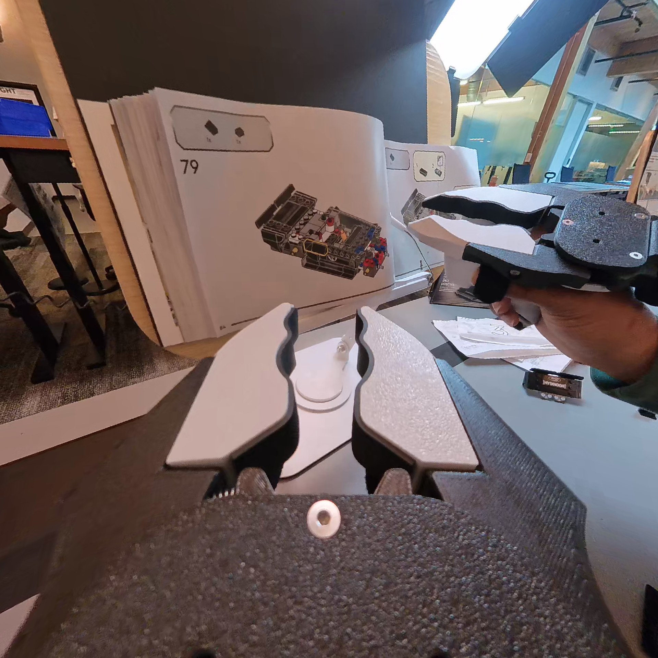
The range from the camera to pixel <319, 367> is 0.396 meters.
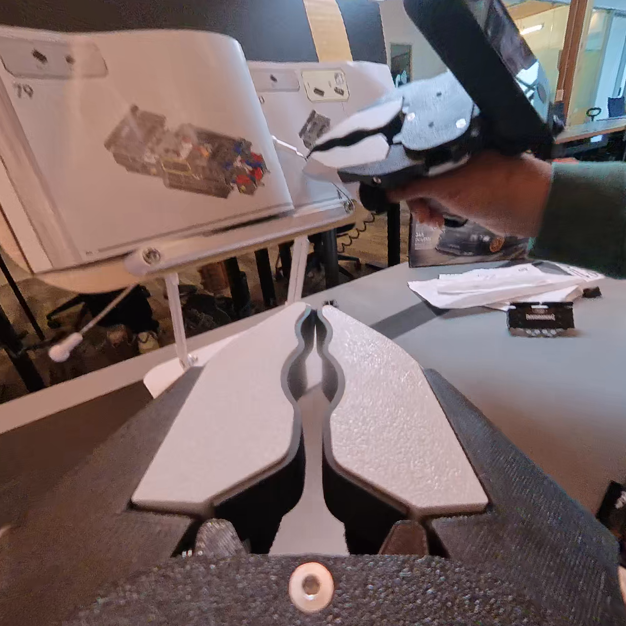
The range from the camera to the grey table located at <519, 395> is 0.319 meters.
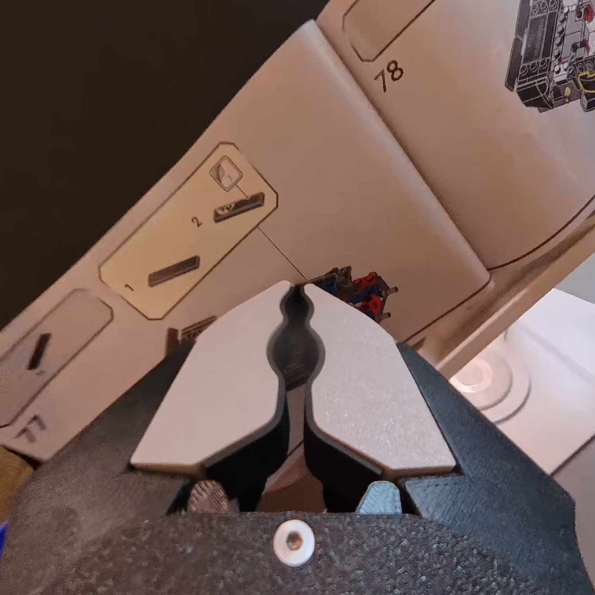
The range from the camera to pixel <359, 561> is 0.045 meters.
